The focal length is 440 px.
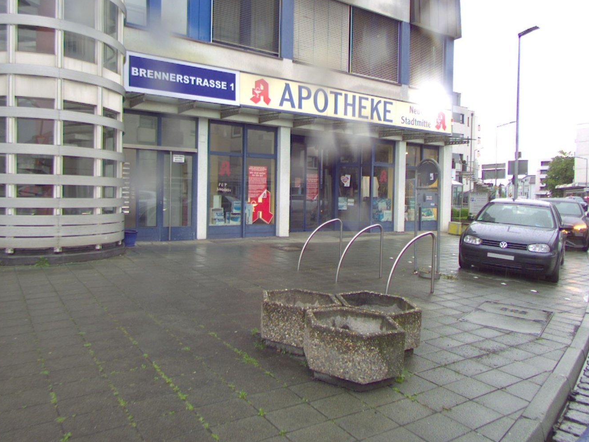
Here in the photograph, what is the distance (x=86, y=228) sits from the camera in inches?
295

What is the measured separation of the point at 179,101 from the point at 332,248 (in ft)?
16.6

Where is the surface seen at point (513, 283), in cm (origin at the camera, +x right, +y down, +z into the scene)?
(366, 101, 791)

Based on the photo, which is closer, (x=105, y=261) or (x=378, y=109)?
(x=105, y=261)

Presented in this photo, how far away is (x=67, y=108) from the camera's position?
8.42 m

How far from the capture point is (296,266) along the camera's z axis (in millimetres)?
7942

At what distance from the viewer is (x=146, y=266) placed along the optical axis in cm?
726

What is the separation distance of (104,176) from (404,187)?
34.7 ft

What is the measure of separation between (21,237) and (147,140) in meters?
5.37

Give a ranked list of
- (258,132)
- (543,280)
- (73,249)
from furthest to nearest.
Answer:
(258,132) > (543,280) > (73,249)

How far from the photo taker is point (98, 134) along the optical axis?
7643 mm

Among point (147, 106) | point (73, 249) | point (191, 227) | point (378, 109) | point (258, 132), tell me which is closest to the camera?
point (73, 249)

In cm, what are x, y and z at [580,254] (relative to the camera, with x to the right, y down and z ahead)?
(760, 85, 1266)

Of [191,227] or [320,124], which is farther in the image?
[320,124]

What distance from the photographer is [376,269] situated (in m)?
8.21

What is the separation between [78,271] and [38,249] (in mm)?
978

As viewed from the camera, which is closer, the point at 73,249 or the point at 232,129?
the point at 73,249

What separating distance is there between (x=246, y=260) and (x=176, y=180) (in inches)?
193

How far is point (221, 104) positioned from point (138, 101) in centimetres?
235

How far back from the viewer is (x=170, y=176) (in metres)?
10.4

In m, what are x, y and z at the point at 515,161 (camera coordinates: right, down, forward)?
(9.44, -2.50, 19.94)

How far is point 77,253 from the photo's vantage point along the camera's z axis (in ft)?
24.2

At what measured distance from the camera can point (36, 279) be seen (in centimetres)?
616
